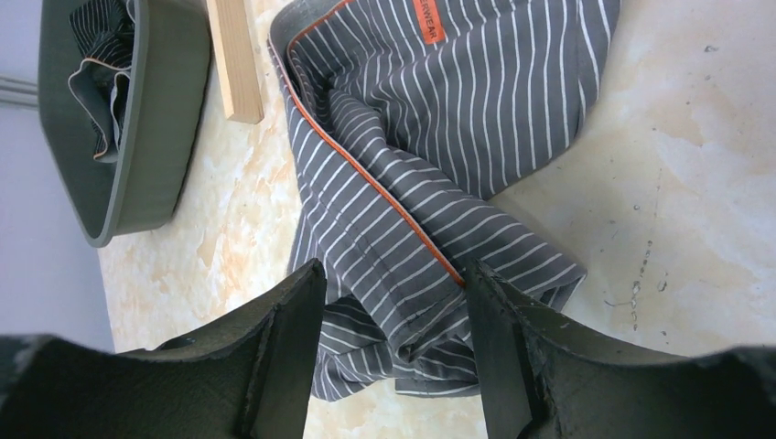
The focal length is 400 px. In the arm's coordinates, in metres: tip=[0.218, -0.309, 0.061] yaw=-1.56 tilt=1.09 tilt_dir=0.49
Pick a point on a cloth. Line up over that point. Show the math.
Cloth: at (109, 48)
Going straight down, the gripper lands at: (394, 270)
Gap right in the image ≈ -0.322 m
Gap up in the image ≈ 0.179 m
Image right, in the arm's axes = (cos(yaw), sin(yaw)) = (cos(-1.56), sin(-1.56)) = (0.011, -1.000)
Image up, in the arm's axes = (-sin(yaw), cos(yaw)) = (1.000, 0.011)
Move = gap right * image right + gap up * image up = -0.322 * (0.011, -1.000) + 0.179 * (1.000, 0.011) = (0.175, 0.324) m
Goal = tip + move = (0.218, -0.309) + (0.175, 0.324) = (0.393, 0.015) m
Distance to move = sqrt(0.175^2 + 0.324^2) = 0.368 m
Already lined up (within 0.02 m)? 0.368 >= 0.02, so no
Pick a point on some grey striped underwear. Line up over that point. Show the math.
Grey striped underwear: at (440, 91)
Going straight down, the gripper lands at: (394, 270)
Gap right in the image ≈ 0.001 m
Gap up in the image ≈ 0.076 m
Image right, in the arm's axes = (cos(yaw), sin(yaw)) = (cos(-1.56), sin(-1.56)) = (0.011, -1.000)
Image up, in the arm's axes = (-sin(yaw), cos(yaw)) = (1.000, 0.011)
Move = gap right * image right + gap up * image up = 0.001 * (0.011, -1.000) + 0.076 * (1.000, 0.011) = (0.076, 0.000) m
Goal = tip + move = (0.218, -0.309) + (0.076, 0.000) = (0.294, -0.309) m
Distance to move = sqrt(0.076^2 + 0.000^2) = 0.076 m
Already lined up (within 0.02 m)? 0.076 >= 0.02, so no
